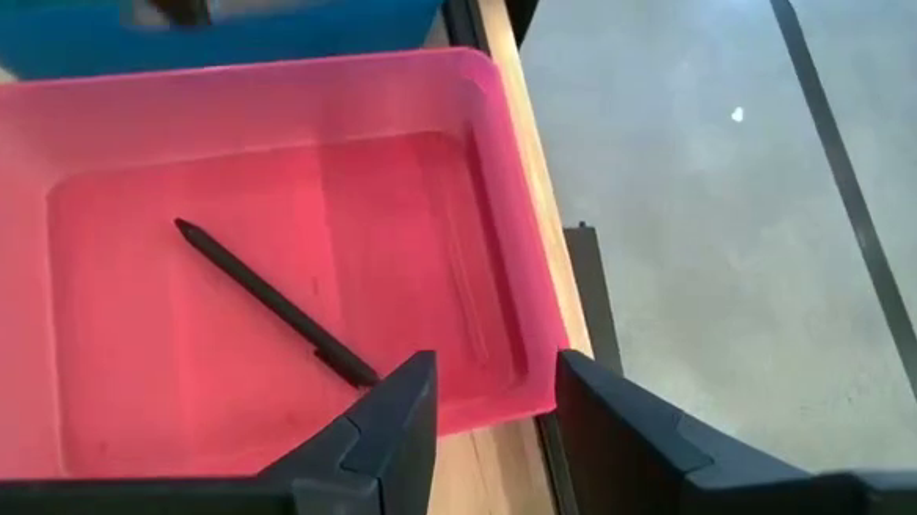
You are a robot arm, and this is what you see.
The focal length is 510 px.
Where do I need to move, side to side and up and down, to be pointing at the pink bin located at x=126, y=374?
7.2 in to the left and 3.2 in down to line up with the pink bin.

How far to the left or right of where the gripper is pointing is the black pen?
Maybe 3.1 in to the left.

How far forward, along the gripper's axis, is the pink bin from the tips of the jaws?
I'd say 5.3 in.

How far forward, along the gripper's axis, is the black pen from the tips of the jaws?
Still 5.8 in.

